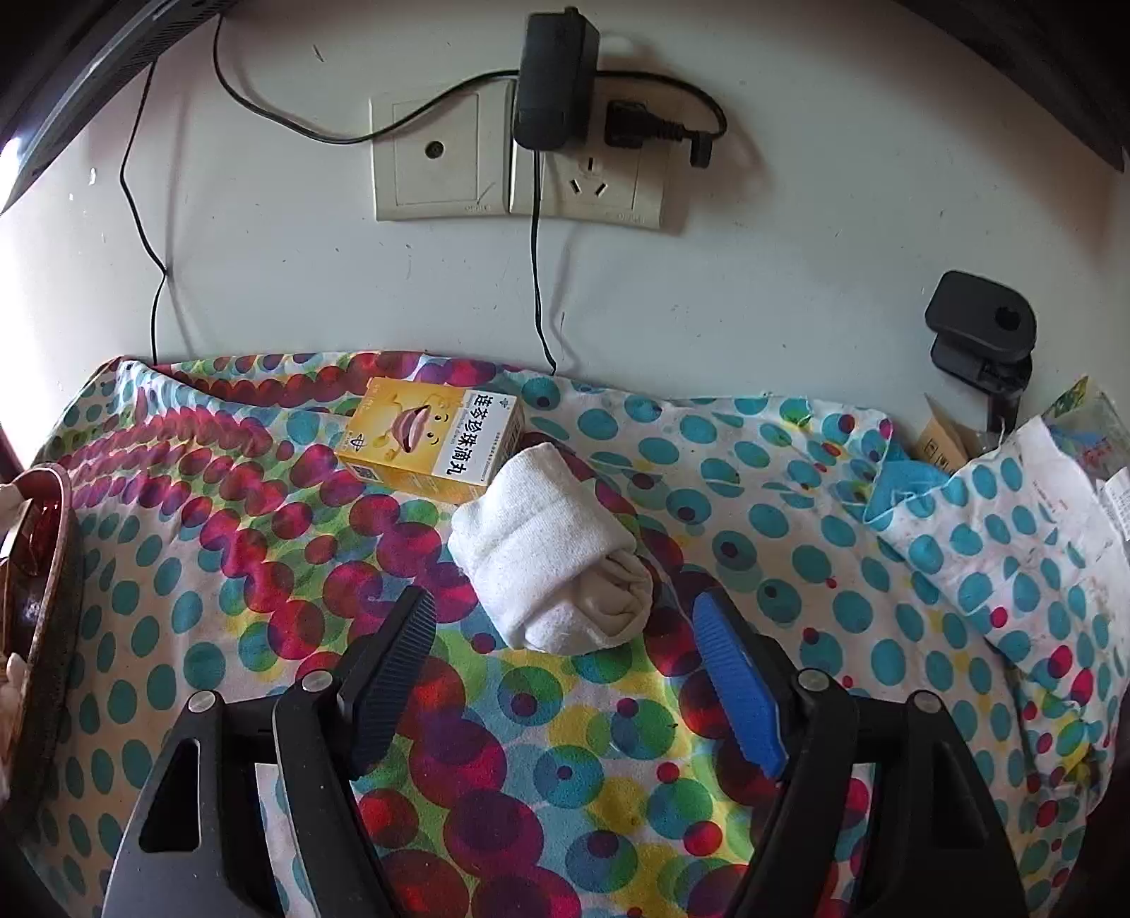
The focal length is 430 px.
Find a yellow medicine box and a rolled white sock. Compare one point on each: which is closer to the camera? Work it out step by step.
Yellow medicine box: at (431, 438), depth ≈ 19.7 cm
Rolled white sock: at (557, 557), depth ≈ 13.8 cm
Comparison: 13.8 < 19.7
Closer to the camera: rolled white sock
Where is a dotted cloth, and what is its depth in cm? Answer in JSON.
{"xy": [565, 762], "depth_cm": 13.1}
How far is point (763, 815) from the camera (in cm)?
10.8
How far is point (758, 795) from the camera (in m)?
0.11
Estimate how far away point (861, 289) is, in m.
0.21
